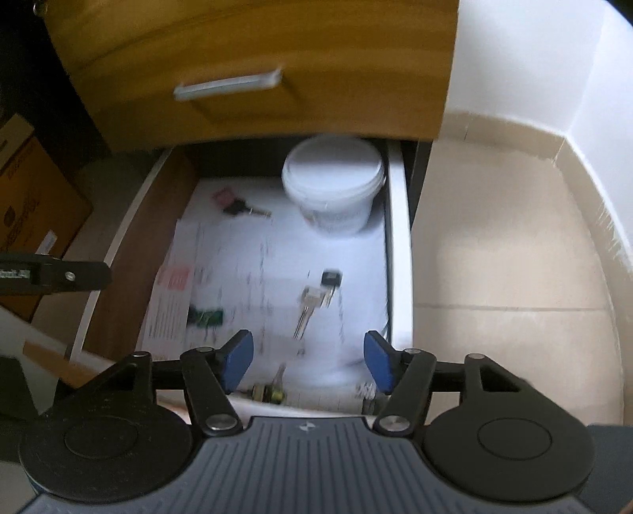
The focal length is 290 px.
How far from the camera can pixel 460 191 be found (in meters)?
0.569

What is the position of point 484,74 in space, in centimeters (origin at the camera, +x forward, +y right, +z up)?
(49.7, 41.7, 45.6)

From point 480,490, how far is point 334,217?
0.321 m

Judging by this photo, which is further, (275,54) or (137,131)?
(137,131)

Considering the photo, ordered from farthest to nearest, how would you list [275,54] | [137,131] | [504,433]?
[137,131]
[275,54]
[504,433]

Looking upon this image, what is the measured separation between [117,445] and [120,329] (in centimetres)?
31.8

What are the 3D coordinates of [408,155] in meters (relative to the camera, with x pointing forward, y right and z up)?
(0.307, 0.113, 0.126)

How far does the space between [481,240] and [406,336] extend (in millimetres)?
401

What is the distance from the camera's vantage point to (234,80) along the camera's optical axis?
20.5 cm

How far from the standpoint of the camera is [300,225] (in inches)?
15.49

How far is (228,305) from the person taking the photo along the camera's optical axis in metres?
0.343

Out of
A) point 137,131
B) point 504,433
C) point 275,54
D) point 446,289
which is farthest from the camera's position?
point 446,289

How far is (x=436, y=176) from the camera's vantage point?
59.7cm

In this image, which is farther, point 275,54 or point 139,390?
point 275,54

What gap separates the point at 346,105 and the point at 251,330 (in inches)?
9.98

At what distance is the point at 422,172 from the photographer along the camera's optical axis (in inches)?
12.03

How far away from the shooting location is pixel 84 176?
796 mm

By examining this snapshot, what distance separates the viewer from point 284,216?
40.5 centimetres

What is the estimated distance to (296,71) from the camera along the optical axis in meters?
0.207

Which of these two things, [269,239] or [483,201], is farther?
[483,201]

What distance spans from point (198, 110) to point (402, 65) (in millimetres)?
194

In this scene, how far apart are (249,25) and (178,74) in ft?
0.278

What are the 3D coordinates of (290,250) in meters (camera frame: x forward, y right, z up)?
(0.375, -0.025, 0.020)
